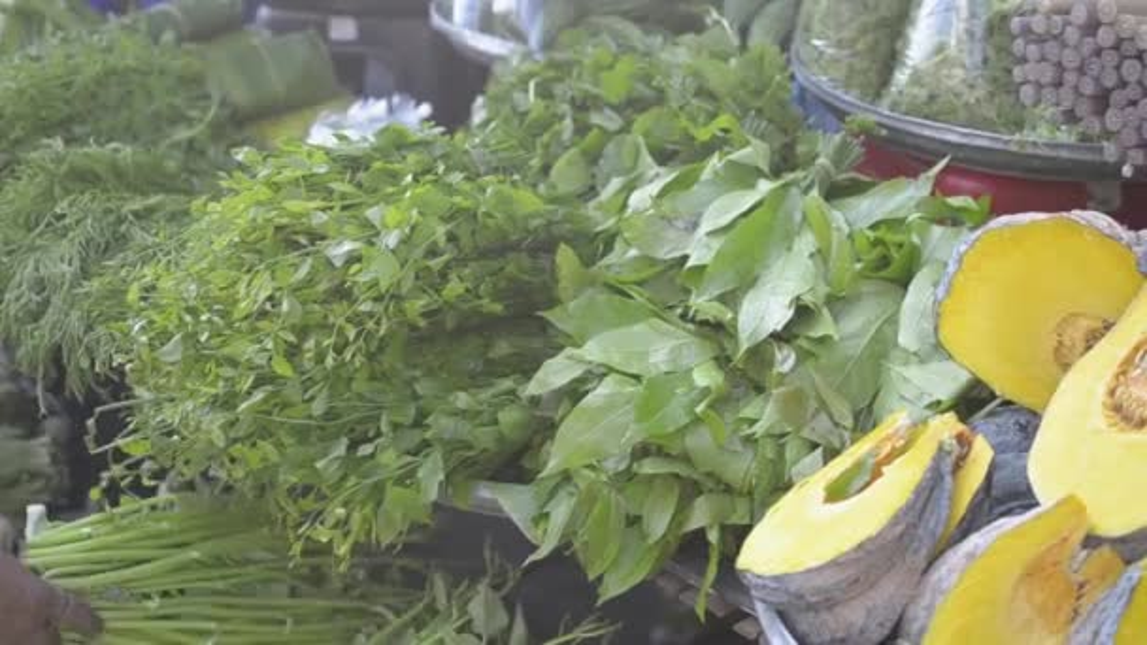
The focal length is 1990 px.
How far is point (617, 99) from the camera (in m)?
2.197
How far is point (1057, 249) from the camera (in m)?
1.509
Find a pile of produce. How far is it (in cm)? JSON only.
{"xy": [348, 334], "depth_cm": 172.3}
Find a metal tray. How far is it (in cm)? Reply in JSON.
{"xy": [966, 140], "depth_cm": 200.0}
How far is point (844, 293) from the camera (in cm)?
172.4
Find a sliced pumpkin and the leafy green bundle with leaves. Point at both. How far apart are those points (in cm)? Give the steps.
Sliced pumpkin: at (1034, 298), depth ≈ 151.7 cm
Leafy green bundle with leaves: at (731, 353), depth ≈ 171.6 cm
Difference across the image ≈ 22.0 cm
Depth difference = 171.6 - 151.7 = 19.9 cm
Total distance = √(difference across the image² + depth difference²) = √(22.0² + 19.9²) = 29.7 cm
